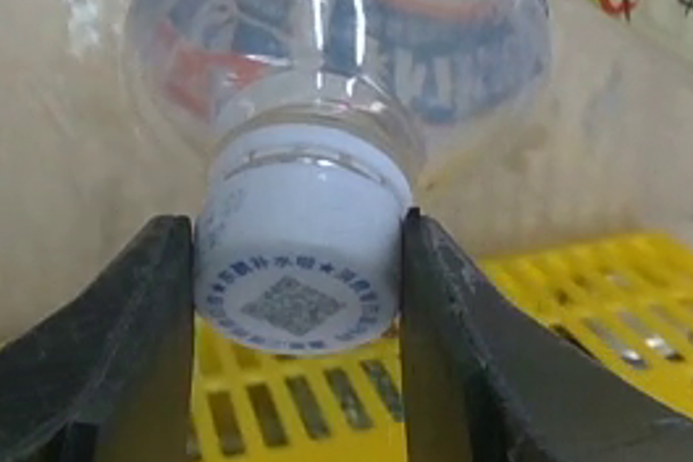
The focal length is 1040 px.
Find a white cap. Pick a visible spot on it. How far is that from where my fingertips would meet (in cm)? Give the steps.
Where the fingertips would meet: pixel (297, 226), depth ≈ 14.9 cm
White cap: pixel (305, 203), depth ≈ 13.7 cm
Forward = object depth − fingertip depth = 13.7 − 14.9 = -1.2 cm
Right of the fingertips ≈ 0.1 cm
Down from the fingertips ≈ -0.5 cm
Total distance = √(forward² + right² + down²) = √((-1.2)² + 0.1² + (-0.5)²) = 1.3 cm
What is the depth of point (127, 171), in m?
0.41
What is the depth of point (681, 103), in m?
0.47
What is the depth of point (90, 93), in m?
0.40
